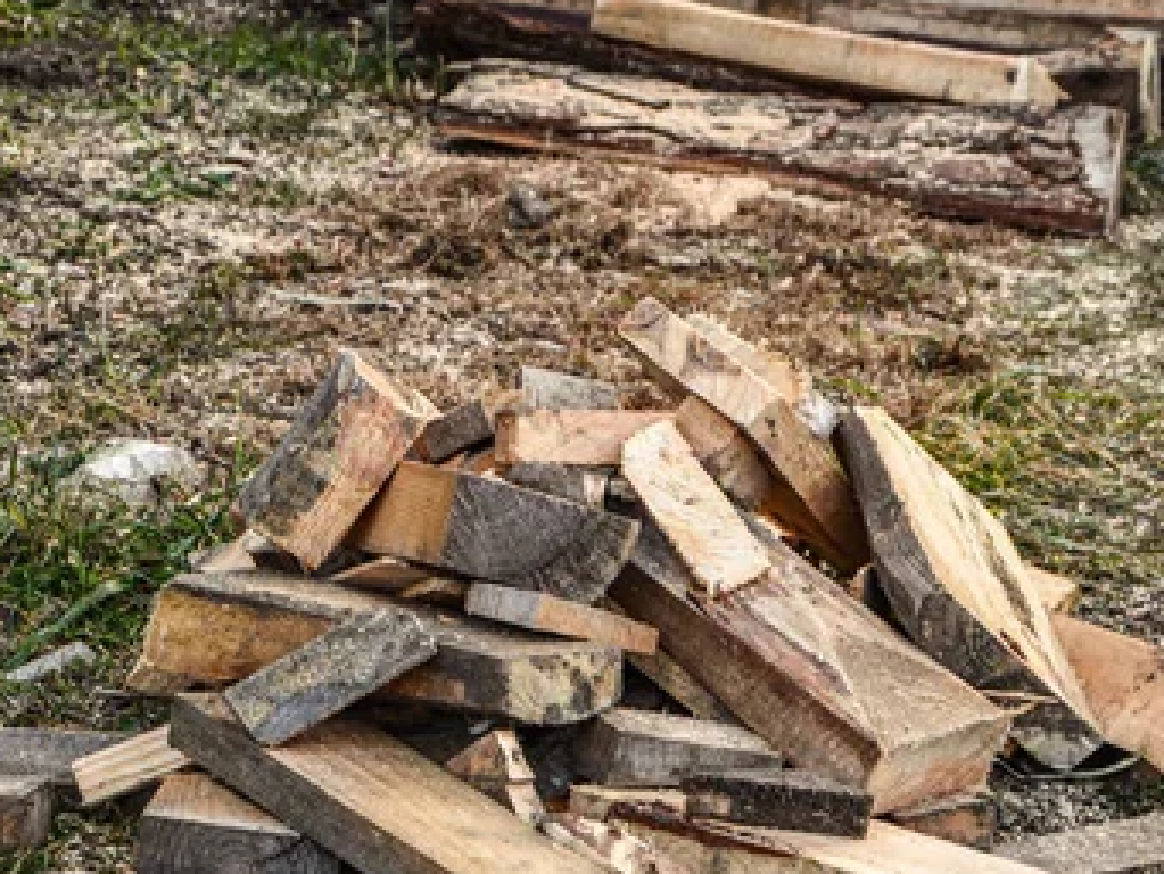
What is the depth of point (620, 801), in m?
6.87
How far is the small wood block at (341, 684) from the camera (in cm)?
668.4
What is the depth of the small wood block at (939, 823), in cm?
736.3
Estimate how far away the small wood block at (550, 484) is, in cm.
727.0
